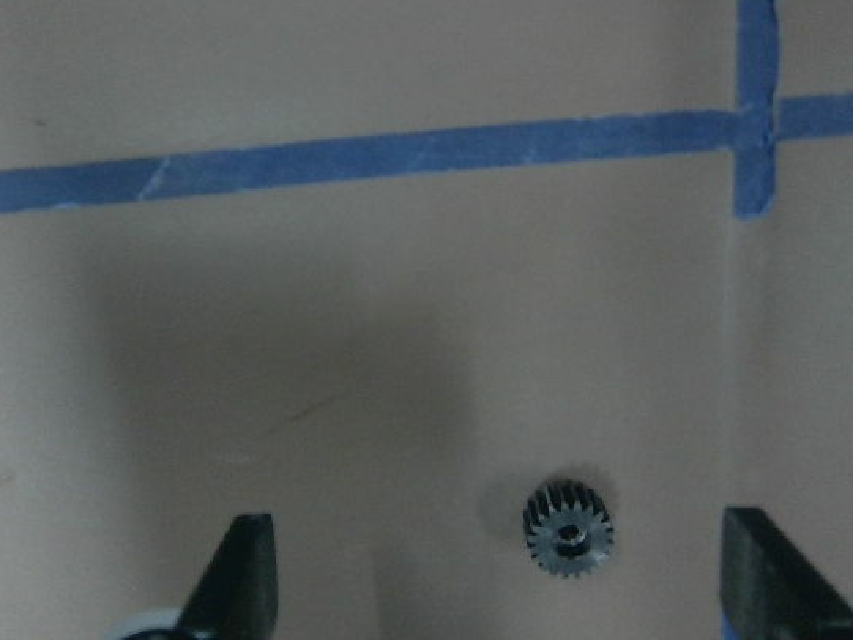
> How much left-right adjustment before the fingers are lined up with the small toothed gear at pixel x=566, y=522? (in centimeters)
2.0 cm to the right
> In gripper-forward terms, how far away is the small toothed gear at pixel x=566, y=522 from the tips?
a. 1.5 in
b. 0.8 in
b
